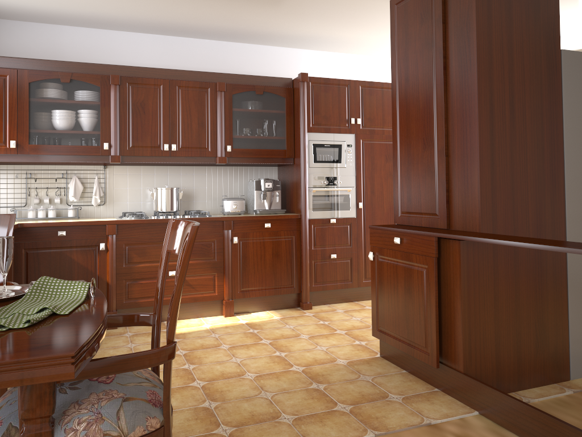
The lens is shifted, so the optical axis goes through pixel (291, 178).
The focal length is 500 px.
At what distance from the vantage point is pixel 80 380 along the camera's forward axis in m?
1.10

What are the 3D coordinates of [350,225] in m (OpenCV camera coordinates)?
(0.54, 0.43, 4.56)

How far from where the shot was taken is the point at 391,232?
112 inches

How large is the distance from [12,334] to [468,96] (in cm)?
224

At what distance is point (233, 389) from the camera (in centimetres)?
258

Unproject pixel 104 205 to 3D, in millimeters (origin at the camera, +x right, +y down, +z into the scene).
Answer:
(-1608, 232, 4339)

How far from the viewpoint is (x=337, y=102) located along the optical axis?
4.55 m

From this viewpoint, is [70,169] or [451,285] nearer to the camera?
[451,285]

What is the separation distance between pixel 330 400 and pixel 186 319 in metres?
1.89

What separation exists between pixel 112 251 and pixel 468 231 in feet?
8.45

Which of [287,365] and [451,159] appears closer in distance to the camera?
[451,159]

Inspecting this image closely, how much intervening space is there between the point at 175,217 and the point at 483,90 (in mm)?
2626

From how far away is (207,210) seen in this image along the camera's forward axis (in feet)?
15.3

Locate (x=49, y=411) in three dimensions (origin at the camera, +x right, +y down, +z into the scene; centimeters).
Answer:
(-40, 38, 83)

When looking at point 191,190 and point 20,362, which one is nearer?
point 20,362

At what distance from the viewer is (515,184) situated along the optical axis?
99.8 inches

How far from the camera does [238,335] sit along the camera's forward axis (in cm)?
355

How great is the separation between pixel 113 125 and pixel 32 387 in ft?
11.0

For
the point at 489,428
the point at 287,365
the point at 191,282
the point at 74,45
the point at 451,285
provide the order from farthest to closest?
the point at 74,45
the point at 191,282
the point at 287,365
the point at 451,285
the point at 489,428

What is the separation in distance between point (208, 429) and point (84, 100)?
270 cm

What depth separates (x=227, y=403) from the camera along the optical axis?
94.8 inches

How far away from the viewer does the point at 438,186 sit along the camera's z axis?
2.72 m

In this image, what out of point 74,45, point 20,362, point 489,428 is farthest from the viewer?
point 74,45
